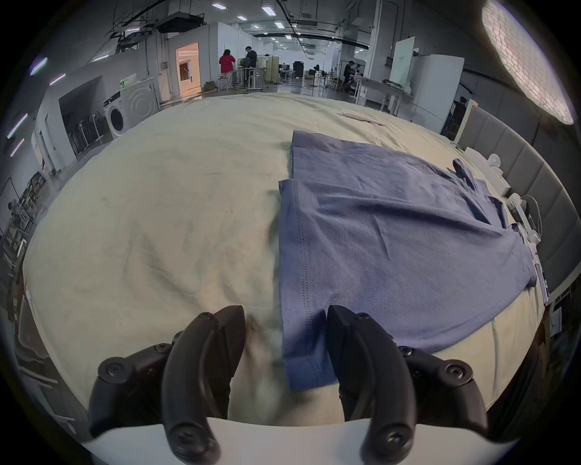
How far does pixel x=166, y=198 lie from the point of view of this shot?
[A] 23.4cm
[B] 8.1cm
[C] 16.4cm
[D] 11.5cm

[C] 16.4cm

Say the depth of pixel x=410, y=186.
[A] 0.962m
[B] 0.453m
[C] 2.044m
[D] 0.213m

[D] 0.213m

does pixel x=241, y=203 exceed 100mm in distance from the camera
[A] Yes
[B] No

[A] Yes

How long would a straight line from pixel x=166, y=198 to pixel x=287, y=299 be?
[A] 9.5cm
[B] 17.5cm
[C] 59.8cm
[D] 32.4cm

[B] 17.5cm

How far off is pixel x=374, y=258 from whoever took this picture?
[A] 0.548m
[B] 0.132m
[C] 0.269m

[B] 0.132m

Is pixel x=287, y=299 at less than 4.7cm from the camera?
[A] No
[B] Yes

[A] No

